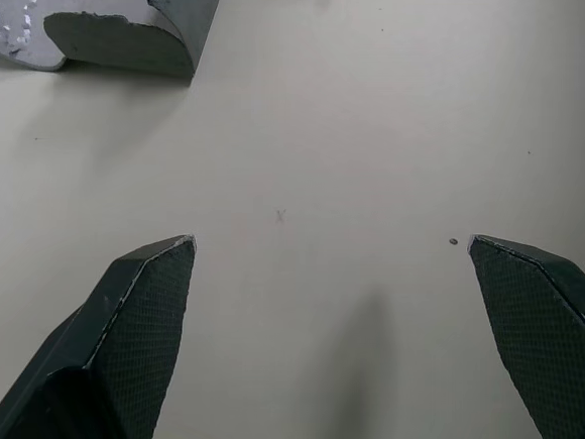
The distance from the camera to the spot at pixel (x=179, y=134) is 16cm.
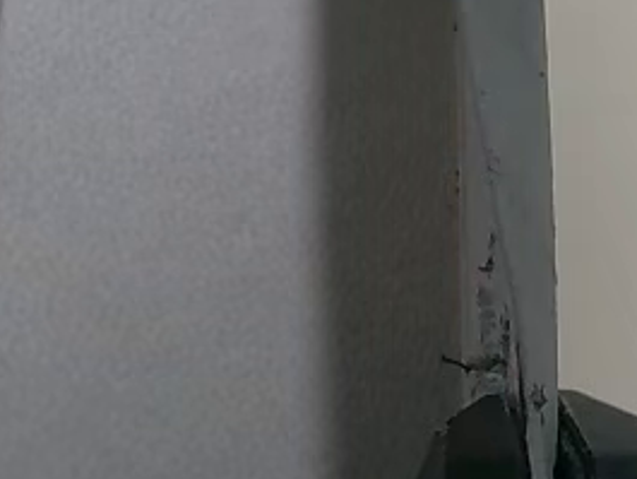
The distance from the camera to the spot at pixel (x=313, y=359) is 10cm.
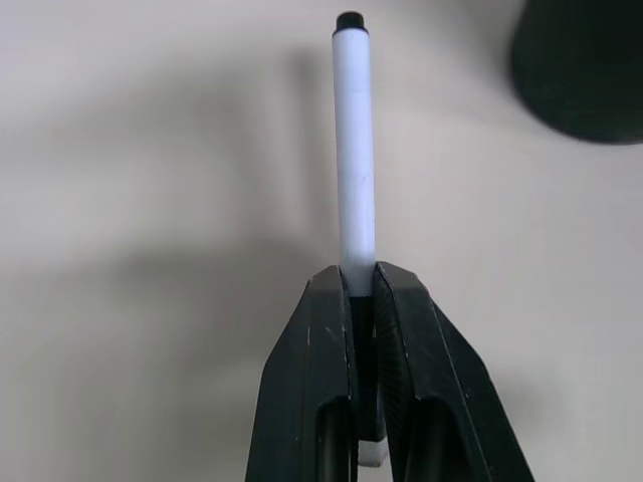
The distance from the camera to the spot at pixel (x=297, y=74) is 13cm.
